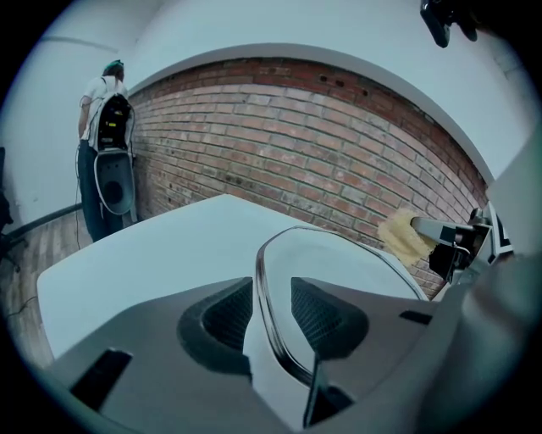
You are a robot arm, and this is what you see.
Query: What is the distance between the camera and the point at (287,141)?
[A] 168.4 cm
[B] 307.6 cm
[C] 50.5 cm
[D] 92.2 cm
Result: C
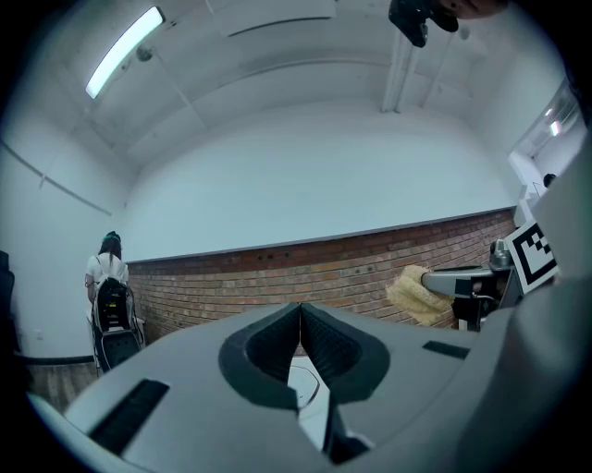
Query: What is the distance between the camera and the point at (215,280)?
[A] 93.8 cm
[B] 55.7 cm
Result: A
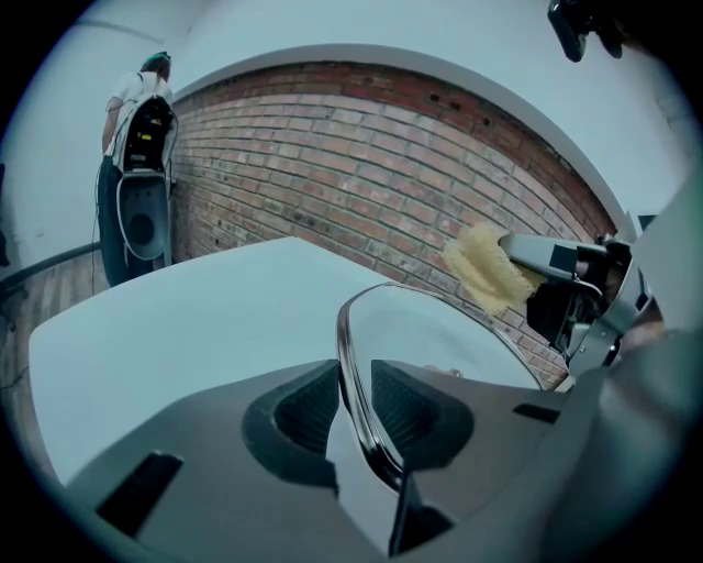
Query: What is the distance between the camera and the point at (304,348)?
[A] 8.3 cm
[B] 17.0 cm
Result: B
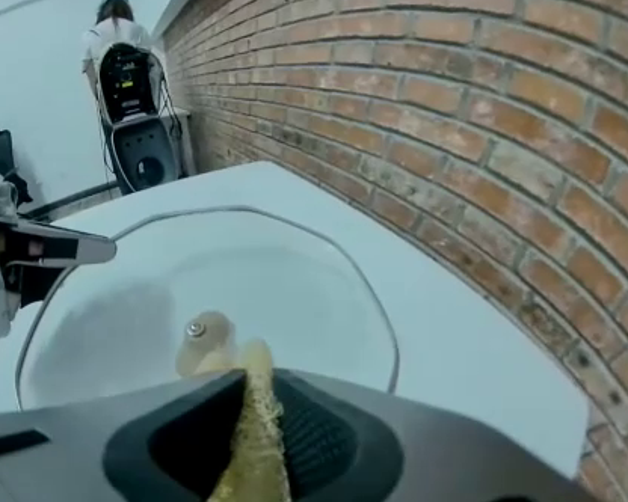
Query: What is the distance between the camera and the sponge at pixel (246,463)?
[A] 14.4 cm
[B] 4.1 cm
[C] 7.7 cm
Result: C
